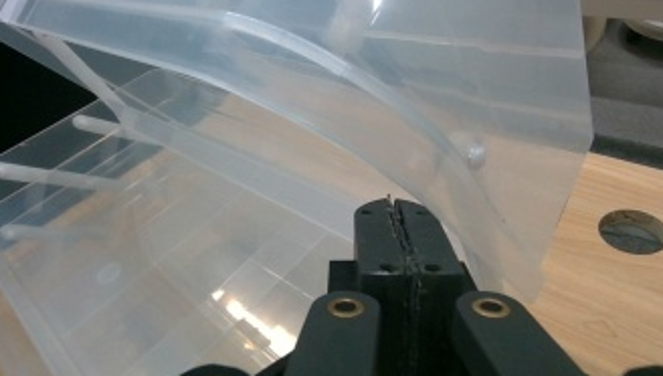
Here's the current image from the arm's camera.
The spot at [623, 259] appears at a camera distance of 321 mm.
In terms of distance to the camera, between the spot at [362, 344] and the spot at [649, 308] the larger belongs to the spot at [649, 308].
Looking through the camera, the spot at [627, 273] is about 312 mm away.
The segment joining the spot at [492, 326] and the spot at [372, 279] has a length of 23 mm.
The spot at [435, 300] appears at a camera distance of 79 mm.
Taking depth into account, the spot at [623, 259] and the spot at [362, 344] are 340 mm apart.
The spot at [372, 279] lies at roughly 80 mm from the camera.
